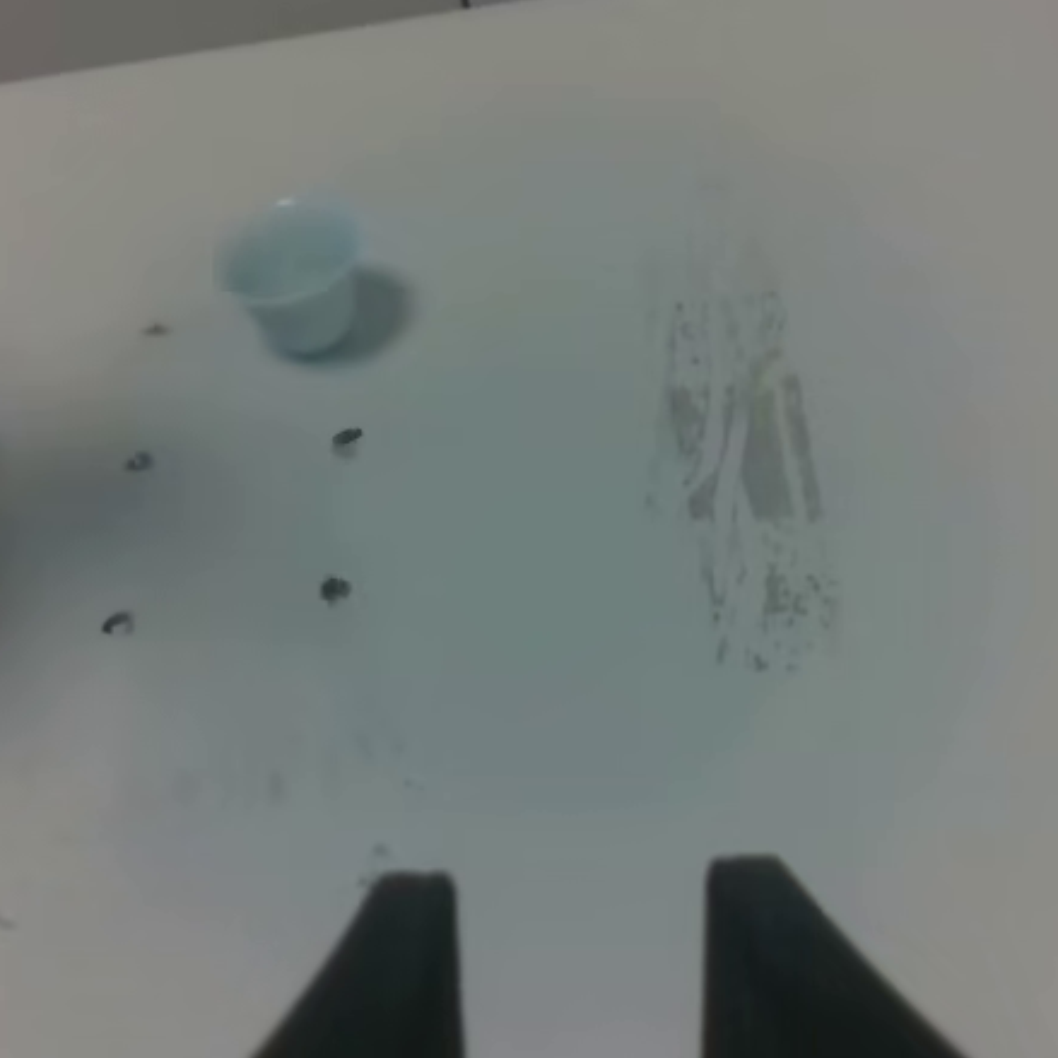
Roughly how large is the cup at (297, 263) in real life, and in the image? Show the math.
Physical size ≈ 5.0 cm
Opposite edges: (259, 217), (350, 327)
Size in pixels = sqrt((350 - 259)^2 + (327 - 217)^2) = 143 px
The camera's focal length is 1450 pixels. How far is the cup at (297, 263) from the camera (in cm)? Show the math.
Depth = focal length * physical size / size in pixels = 1450 * 5.0 / 143 = 50.7 cm
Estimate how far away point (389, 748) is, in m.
0.432
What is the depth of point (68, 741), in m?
0.454
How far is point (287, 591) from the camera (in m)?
0.479
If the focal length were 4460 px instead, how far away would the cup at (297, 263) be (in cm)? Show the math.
Depth = focal length * physical size / size in pixels = 4460 * 5.0 / 143 = 155.9 cm
